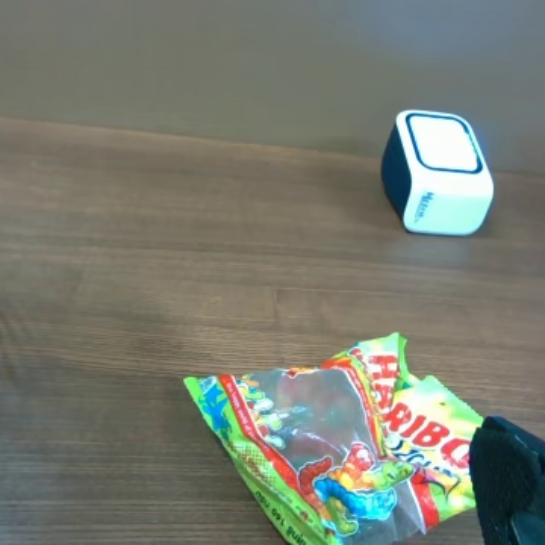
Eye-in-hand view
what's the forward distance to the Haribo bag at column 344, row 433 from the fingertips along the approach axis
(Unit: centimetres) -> 13.1 cm
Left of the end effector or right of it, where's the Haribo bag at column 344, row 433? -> right
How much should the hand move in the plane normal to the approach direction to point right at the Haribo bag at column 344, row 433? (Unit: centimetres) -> right by 6.7 cm; down by 12.4 cm
